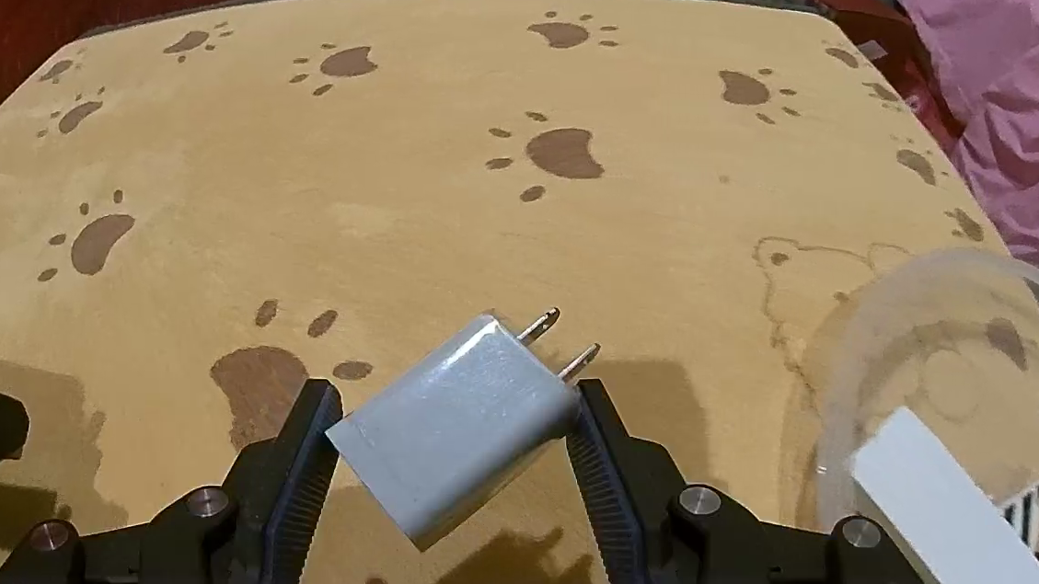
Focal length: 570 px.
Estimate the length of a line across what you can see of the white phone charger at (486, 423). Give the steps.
Physical span ≈ 2.9 cm
Edges: (431, 352), (521, 467)
Apparent span = sqrt((521 - 431)^2 + (467 - 352)^2) = 146 px
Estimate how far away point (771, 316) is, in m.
0.201
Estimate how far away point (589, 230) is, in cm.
23.9
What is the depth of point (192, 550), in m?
0.062
